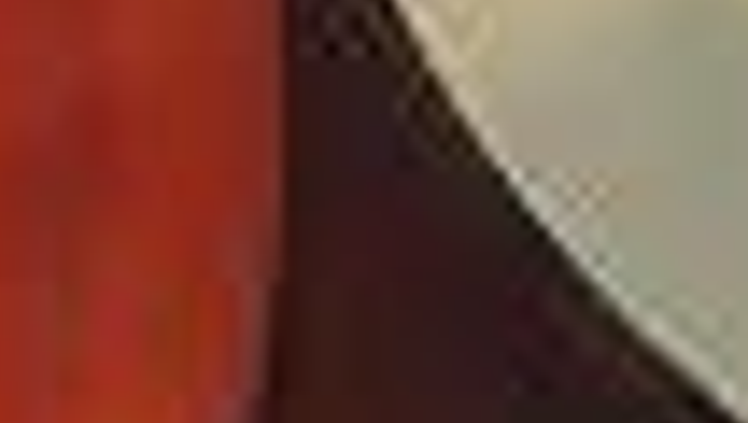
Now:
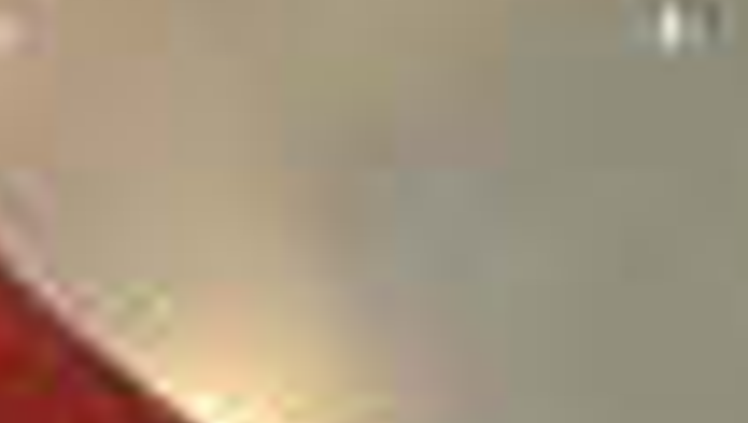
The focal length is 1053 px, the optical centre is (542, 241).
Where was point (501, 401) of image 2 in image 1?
[731, 200]
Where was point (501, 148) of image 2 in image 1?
out of view
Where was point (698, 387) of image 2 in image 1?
out of view
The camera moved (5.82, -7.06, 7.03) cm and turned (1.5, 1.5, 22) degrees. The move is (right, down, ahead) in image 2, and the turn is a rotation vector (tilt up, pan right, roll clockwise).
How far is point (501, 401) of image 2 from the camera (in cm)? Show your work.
In image 1: (731, 200)
Lens distortion: small
Corrected for the turn = (731, 200) rotated by (-1.5, -1.5, -22) degrees = (679, 165)
Shift in y = 165 - 401 = -236 px
Pixels from centre = 165 - 241 = -76 px
Depth = (focal length * move down - pixels from centre * move ahead) / shift = (1053 * (-7.06) - (-76) * 7.03) / (-236) = (-7434.18 - (-534.28)) / (-236) = -6899.9 / (-236) = 29.2 cm
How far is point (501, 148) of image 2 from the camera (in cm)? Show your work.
In image 1: out of view, so can't triangulate
Estimated depth ≈ 27.5 cm
